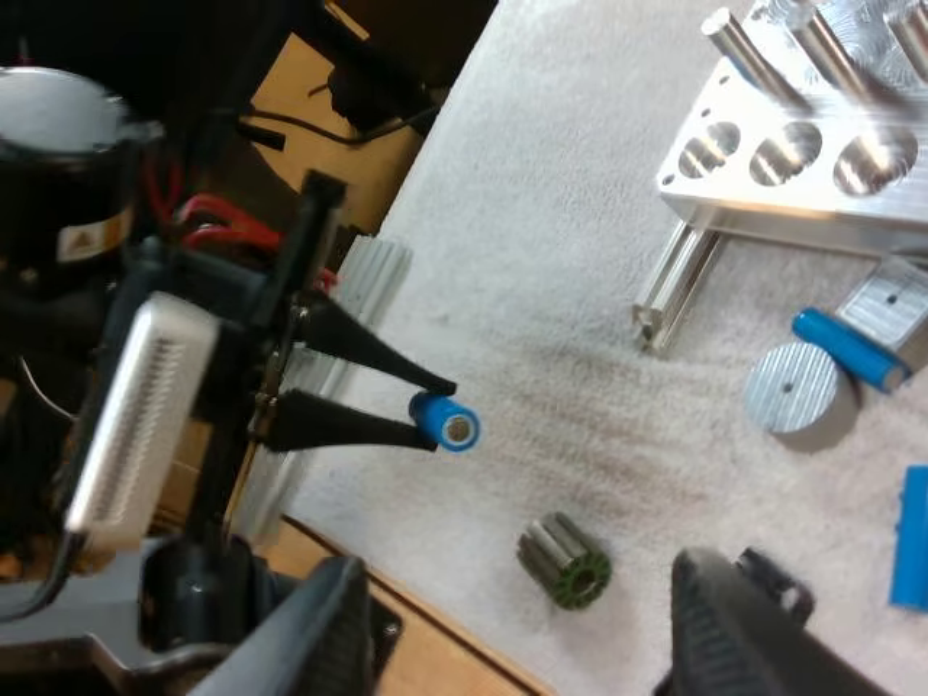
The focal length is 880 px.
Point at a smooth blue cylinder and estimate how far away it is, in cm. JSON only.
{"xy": [875, 366], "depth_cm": 42.8}
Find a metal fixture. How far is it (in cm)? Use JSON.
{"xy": [572, 569], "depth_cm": 48.6}
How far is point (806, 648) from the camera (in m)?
0.086
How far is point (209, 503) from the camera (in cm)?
37.2
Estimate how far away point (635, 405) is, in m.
0.546
